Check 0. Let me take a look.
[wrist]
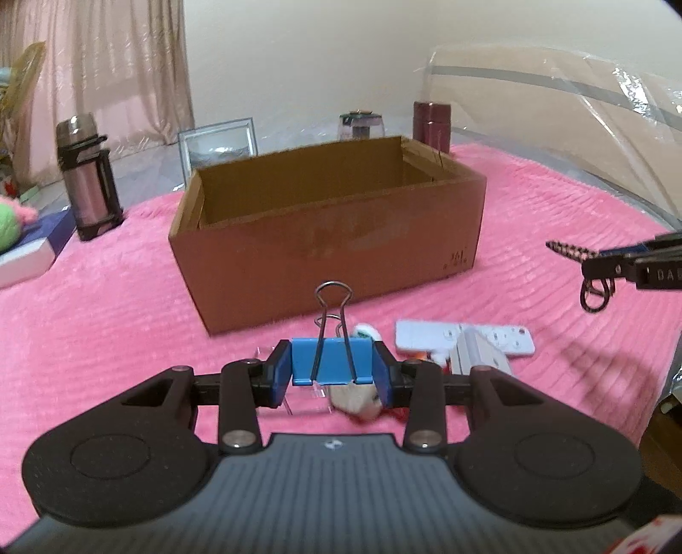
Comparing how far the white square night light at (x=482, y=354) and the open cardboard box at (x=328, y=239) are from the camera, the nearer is the white square night light.
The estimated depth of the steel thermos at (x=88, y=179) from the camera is 52 centimeters.
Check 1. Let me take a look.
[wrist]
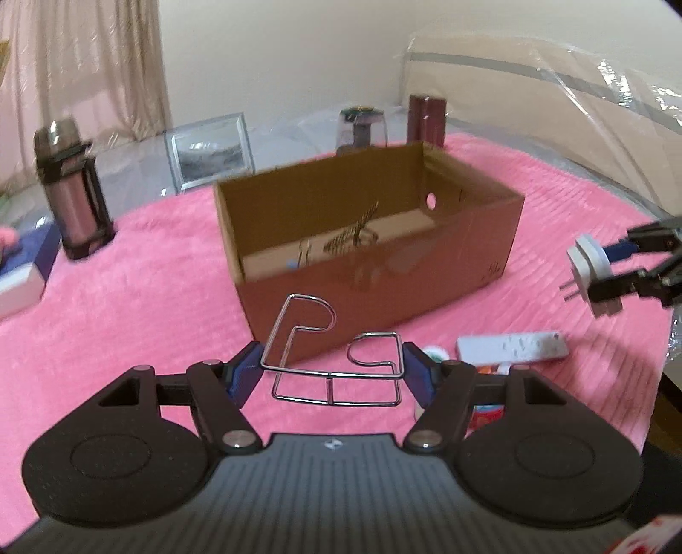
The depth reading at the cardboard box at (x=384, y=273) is 29 centimeters.
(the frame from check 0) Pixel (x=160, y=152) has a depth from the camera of 162 centimeters.
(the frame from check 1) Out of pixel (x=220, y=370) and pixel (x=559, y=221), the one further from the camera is pixel (x=559, y=221).
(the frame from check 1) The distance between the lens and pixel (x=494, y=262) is 37 centimeters.
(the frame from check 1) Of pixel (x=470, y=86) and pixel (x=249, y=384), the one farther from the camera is pixel (x=470, y=86).
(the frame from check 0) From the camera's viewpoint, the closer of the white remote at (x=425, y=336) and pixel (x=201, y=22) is the white remote at (x=425, y=336).
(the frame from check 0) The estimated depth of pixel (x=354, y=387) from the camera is 23 centimeters.
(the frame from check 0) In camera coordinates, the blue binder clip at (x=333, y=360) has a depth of 15 centimeters.
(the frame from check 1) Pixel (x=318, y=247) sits 48 centimeters from the camera.
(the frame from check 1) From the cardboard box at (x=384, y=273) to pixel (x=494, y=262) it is 18 centimeters.
